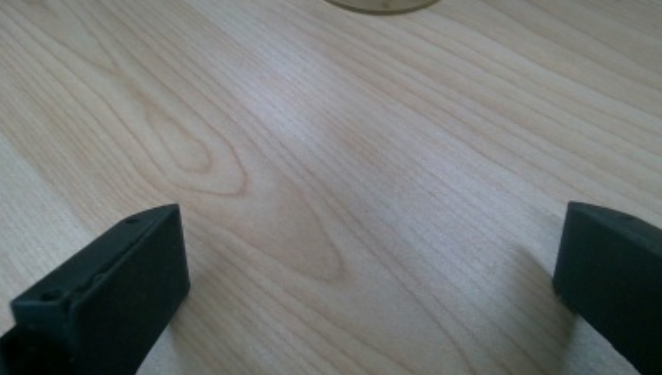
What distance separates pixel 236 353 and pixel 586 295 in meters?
0.076

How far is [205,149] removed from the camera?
11.5 centimetres

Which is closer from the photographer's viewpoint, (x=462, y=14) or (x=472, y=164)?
(x=472, y=164)

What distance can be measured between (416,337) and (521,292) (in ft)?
0.096

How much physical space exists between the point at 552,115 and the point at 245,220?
0.327 feet

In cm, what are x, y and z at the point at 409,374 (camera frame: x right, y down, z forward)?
(1.8, 4.3, 8.7)

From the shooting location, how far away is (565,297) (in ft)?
0.296

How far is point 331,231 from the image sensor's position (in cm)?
10.3

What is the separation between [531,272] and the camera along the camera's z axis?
0.097 meters

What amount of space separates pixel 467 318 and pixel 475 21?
0.106 m

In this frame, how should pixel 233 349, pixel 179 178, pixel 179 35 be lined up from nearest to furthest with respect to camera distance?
1. pixel 233 349
2. pixel 179 178
3. pixel 179 35

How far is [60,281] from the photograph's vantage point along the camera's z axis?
0.055 metres

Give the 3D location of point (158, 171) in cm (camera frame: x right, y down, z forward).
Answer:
(-5.1, -0.5, 11.1)

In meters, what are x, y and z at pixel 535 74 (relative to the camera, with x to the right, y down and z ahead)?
(0.069, -0.038, 0.127)

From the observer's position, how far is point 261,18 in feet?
0.461

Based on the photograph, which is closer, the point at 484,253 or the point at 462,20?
the point at 484,253

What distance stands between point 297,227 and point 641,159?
103 millimetres

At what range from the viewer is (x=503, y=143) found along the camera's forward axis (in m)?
0.114

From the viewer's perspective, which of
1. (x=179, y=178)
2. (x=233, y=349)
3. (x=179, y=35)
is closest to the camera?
(x=233, y=349)

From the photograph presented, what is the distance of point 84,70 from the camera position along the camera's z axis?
13.0 centimetres

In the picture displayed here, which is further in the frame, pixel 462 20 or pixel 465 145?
pixel 462 20

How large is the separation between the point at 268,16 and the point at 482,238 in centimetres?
10.8

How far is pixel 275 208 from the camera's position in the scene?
106mm
